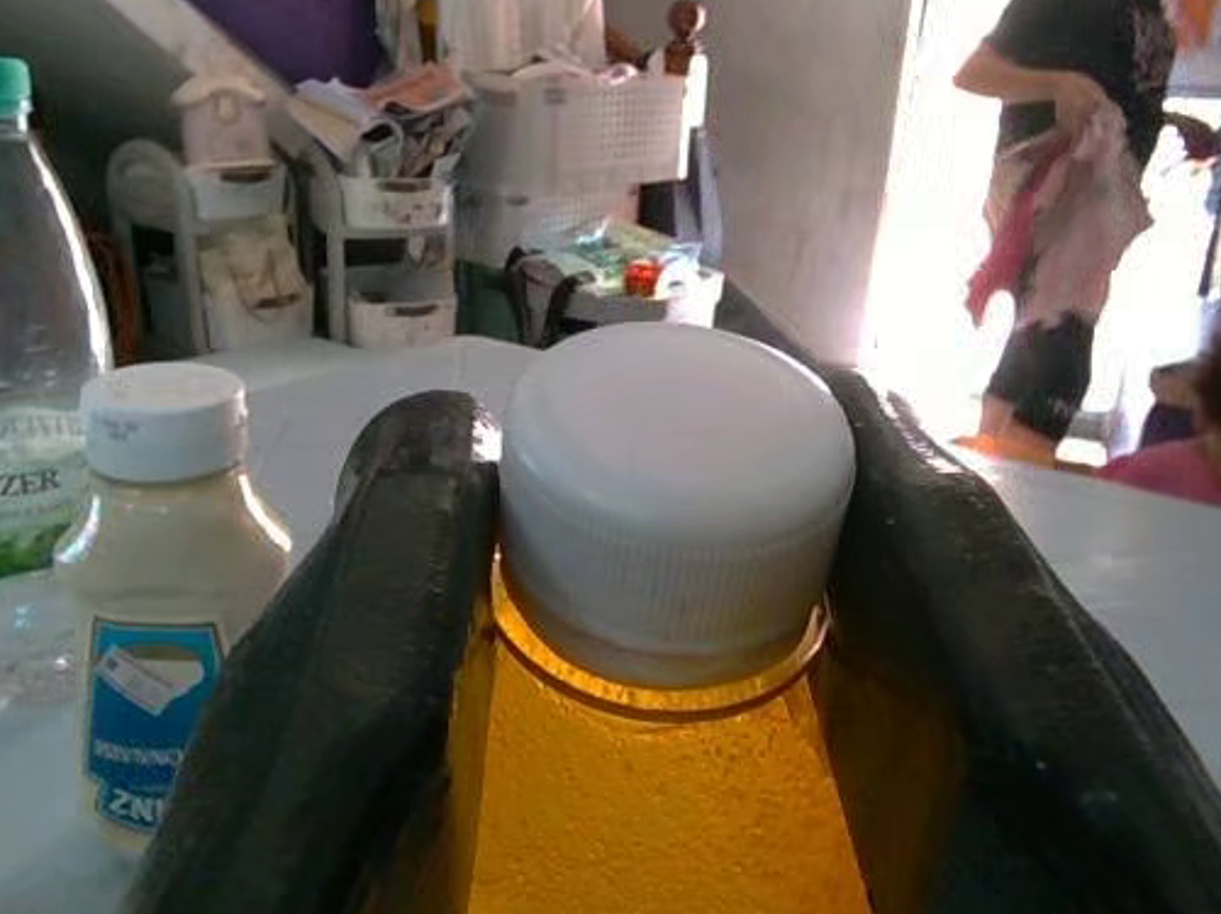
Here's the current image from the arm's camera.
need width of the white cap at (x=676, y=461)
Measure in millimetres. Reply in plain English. That'd be about 25 millimetres.
